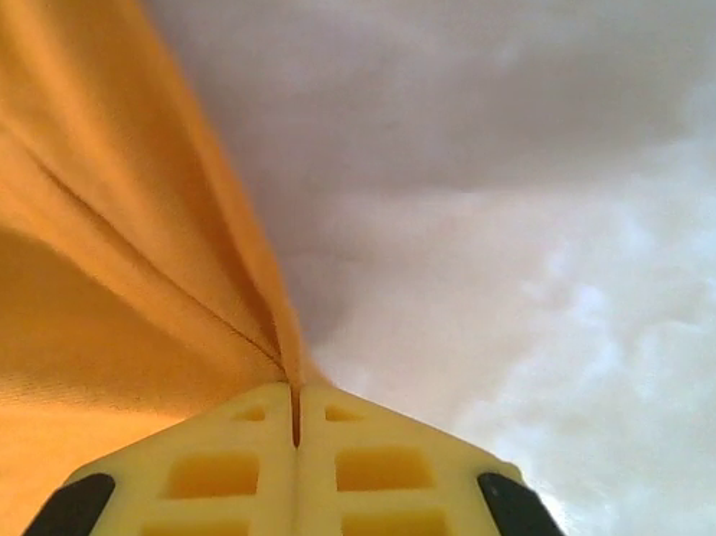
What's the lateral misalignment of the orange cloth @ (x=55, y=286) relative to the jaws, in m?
left 0.057 m

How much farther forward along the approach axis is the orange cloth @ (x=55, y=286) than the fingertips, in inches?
1.8 in

